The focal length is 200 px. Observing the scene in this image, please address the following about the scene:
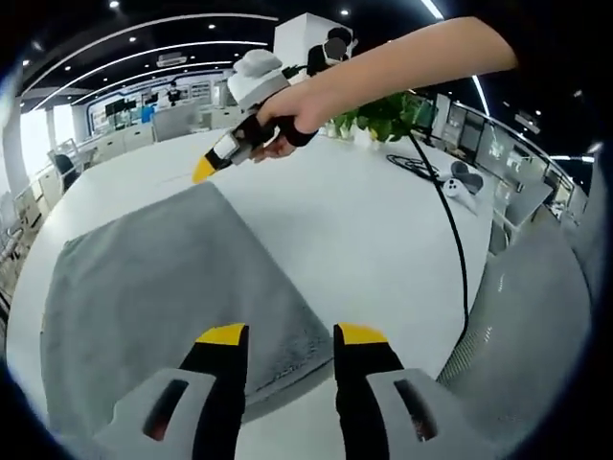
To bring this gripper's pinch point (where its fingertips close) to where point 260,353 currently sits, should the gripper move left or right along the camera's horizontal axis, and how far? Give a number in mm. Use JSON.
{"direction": "left", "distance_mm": 30}

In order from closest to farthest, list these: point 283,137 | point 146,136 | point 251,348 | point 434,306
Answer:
point 251,348, point 434,306, point 283,137, point 146,136

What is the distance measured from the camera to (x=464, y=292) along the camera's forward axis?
206 millimetres

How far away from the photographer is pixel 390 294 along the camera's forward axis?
20.5 centimetres

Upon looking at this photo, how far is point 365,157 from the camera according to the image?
623 millimetres

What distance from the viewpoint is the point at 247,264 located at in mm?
218

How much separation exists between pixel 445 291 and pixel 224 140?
0.348m

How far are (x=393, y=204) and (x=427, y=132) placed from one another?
1.790 metres

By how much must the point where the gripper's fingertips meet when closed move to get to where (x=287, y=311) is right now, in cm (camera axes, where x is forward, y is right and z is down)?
(5.4, -0.8, 2.2)

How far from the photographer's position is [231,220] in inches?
10.92

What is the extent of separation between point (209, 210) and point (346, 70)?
27.0 cm

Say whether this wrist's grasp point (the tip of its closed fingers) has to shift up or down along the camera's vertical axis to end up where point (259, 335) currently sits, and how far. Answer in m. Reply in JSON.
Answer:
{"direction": "down", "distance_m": 0.038}

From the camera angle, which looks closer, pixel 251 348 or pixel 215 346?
pixel 215 346

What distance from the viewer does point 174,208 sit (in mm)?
300

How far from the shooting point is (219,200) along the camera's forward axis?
321mm

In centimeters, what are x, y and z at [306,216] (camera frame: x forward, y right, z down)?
(31.0, 1.0, -2.6)

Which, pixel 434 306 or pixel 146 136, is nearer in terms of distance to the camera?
pixel 434 306

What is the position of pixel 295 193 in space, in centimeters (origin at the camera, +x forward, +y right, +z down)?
(36.9, -0.7, -7.4)

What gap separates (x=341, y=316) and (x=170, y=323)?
0.166 meters

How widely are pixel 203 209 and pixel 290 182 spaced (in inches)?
7.17

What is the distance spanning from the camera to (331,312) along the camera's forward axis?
185 millimetres

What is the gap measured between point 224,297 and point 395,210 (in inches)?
12.89

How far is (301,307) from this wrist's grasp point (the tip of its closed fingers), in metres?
0.063

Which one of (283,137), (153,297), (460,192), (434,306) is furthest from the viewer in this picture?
(460,192)

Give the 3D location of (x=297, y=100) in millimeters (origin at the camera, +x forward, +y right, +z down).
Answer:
(186, -2, -144)

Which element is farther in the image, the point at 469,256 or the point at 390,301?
the point at 469,256

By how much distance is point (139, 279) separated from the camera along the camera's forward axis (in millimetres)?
181
